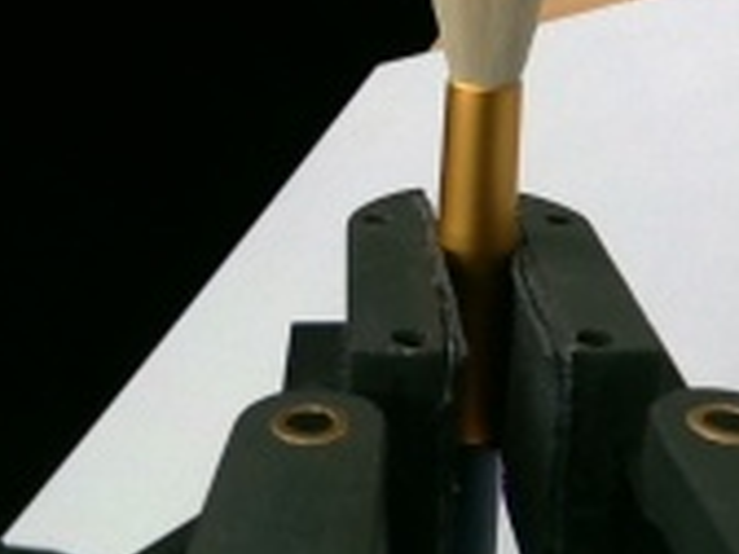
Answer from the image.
Question: What depth does the camera see the paintbrush at pixel (481, 129) at in inches?
Answer: 3.7

Question: What depth does the camera see point (618, 257) at in inches?
Answer: 13.1

Question: What depth does the camera see point (714, 340) at in inches?
Answer: 11.0

Question: What depth does the camera see point (380, 468) at in inches?
Answer: 2.7

Question: What depth does the camera see point (424, 107) at in inches?
Answer: 20.7

